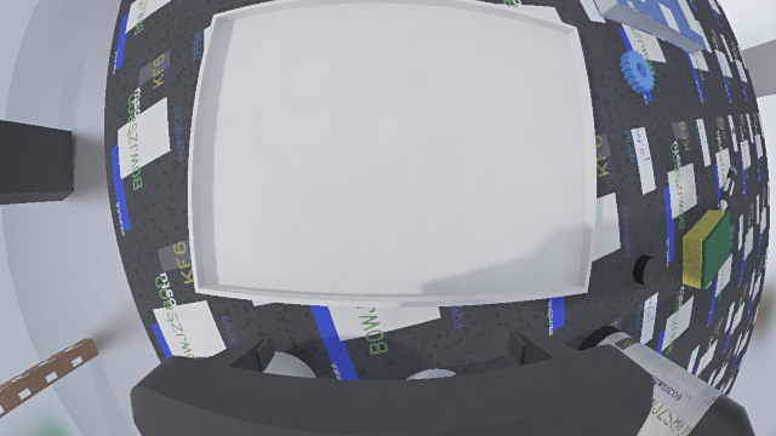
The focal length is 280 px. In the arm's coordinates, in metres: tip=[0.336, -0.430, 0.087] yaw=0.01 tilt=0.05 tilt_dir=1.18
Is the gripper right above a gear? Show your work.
Gear: pixel (633, 74)
Going straight down, the gripper lands at: (388, 302)
Error right in the picture ≈ 0.213 m
Error up in the picture ≈ 0.170 m
Picture right, in the arm's axes = (cos(yaw), sin(yaw)) = (cos(0.01), sin(0.01)) = (1.000, 0.010)
Picture up, in the arm's axes = (-sin(yaw), cos(yaw)) = (-0.010, 1.000)
Move = error right × picture right + error up × picture up = 0.213 × (1.000, 0.010) + 0.170 × (-0.010, 1.000) = (0.211, 0.172) m
Target = tip + move = (0.336, -0.430) + (0.211, 0.172) = (0.547, -0.258) m
Distance to move = √(0.211² + 0.172²) = 0.272 m
Lined up (within 0.02 m)? 0.272 ≥ 0.02, so no
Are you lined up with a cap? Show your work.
Cap: pixel (645, 270)
Going straight down, the gripper lands at: (388, 302)
Error right in the picture ≈ 0.215 m
Error up in the picture ≈ 0.004 m
Picture right, in the arm's axes = (cos(yaw), sin(yaw)) = (cos(0.01), sin(0.01)) = (1.000, 0.010)
Picture up, in the arm's axes = (-sin(yaw), cos(yaw)) = (-0.010, 1.000)
Move = error right × picture right + error up × picture up = 0.215 × (1.000, 0.010) + 0.004 × (-0.010, 1.000) = (0.215, 0.006) m
Target = tip + move = (0.336, -0.430) + (0.215, 0.006) = (0.551, -0.424) m
Distance to move = √(0.215² + 0.006²) = 0.215 m
Lined up (within 0.02 m)? 0.215 ≥ 0.02, so no
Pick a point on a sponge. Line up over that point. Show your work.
Sponge: pixel (695, 248)
Going straight down, the gripper lands at: (388, 302)
Error right in the picture ≈ 0.305 m
Error up in the picture ≈ 0.015 m
Picture right, in the arm's axes = (cos(yaw), sin(yaw)) = (cos(0.01), sin(0.01)) = (1.000, 0.010)
Picture up, in the arm's axes = (-sin(yaw), cos(yaw)) = (-0.010, 1.000)
Move = error right × picture right + error up × picture up = 0.305 × (1.000, 0.010) + 0.015 × (-0.010, 1.000) = (0.305, 0.018) m
Target = tip + move = (0.336, -0.430) + (0.305, 0.018) = (0.641, -0.412) m
Distance to move = √(0.305² + 0.018²) = 0.306 m
Already lined up (within 0.02 m)? 0.306 ≥ 0.02, so no
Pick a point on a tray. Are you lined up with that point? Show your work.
Tray: pixel (391, 155)
Going straight down, the gripper lands at: (388, 302)
Error right in the picture ≈ 0.004 m
Error up in the picture ≈ 0.089 m
Picture right, in the arm's axes = (cos(yaw), sin(yaw)) = (cos(0.01), sin(0.01)) = (1.000, 0.010)
Picture up, in the arm's axes = (-sin(yaw), cos(yaw)) = (-0.010, 1.000)
Move = error right × picture right + error up × picture up = 0.004 × (1.000, 0.010) + 0.089 × (-0.010, 1.000) = (0.003, 0.089) m
Target = tip + move = (0.336, -0.430) + (0.003, 0.089) = (0.339, -0.341) m
Distance to move = √(0.003² + 0.089²) = 0.089 m
Lined up (within 0.02 m)? 0.089 ≥ 0.02, so no
